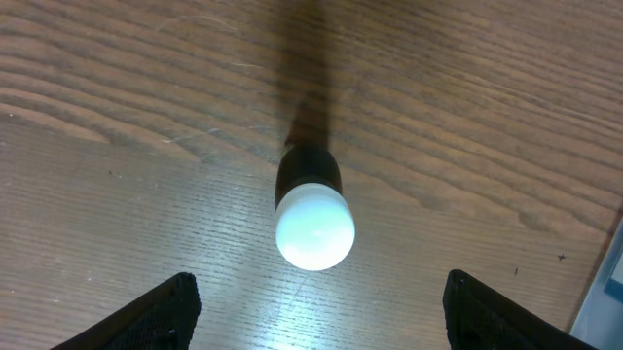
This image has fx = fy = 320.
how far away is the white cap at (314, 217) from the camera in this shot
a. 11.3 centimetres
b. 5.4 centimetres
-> a
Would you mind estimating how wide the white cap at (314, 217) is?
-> 2.8 centimetres
